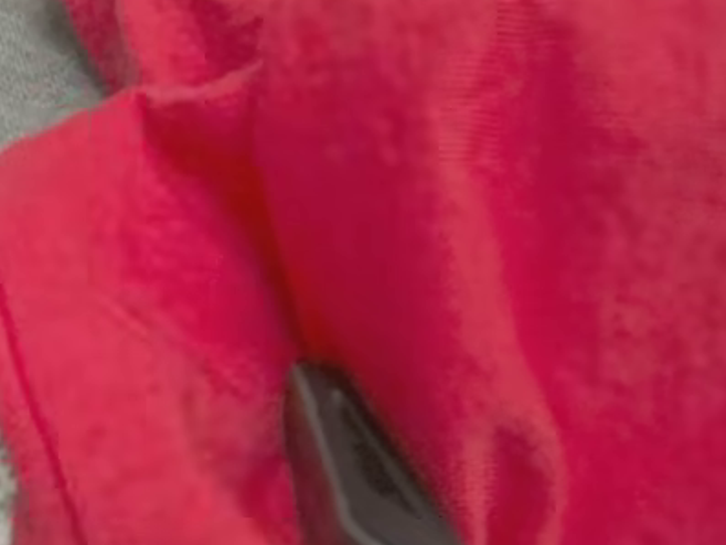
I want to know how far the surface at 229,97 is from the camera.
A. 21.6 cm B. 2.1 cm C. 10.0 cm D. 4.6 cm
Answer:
C. 10.0 cm
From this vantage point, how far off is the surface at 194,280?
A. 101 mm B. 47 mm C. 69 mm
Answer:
A. 101 mm
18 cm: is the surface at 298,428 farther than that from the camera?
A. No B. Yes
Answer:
A. No
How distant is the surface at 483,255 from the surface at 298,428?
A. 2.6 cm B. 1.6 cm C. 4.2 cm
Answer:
A. 2.6 cm
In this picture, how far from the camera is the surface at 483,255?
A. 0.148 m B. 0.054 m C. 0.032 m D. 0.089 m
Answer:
D. 0.089 m
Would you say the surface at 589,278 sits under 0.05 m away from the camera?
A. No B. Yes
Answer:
A. No
